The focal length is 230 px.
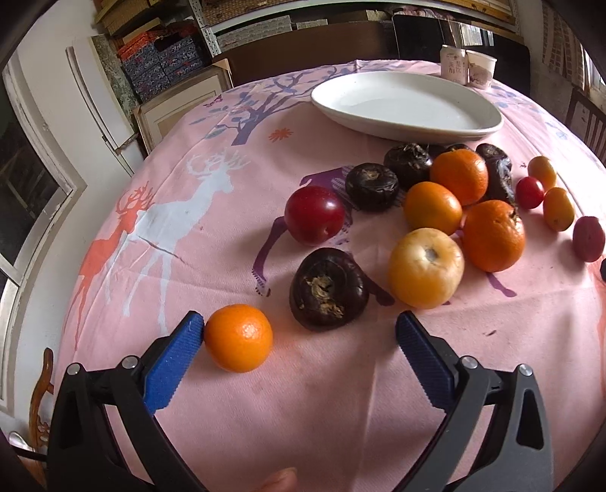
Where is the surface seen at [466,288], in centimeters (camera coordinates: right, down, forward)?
(10.1, 2.4, 11.3)

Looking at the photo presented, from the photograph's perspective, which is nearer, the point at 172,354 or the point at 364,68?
the point at 172,354

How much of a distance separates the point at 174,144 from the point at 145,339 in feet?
1.16

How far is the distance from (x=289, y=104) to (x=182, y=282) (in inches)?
13.05

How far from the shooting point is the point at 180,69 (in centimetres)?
92.3

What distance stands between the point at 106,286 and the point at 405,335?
26.4cm

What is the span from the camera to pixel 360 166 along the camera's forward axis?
0.17m

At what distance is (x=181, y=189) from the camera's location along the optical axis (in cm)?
24.6

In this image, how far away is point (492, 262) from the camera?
100 mm

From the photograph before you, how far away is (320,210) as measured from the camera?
0.451ft

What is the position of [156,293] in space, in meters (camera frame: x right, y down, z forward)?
(-0.118, 0.037, 0.165)

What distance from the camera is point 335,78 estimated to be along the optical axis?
0.961 ft

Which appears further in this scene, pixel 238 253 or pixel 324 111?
pixel 324 111

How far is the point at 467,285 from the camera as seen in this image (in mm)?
114

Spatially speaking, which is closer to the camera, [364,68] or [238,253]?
[238,253]

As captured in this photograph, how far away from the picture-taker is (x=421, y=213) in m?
0.13

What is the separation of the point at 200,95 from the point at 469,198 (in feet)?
4.30
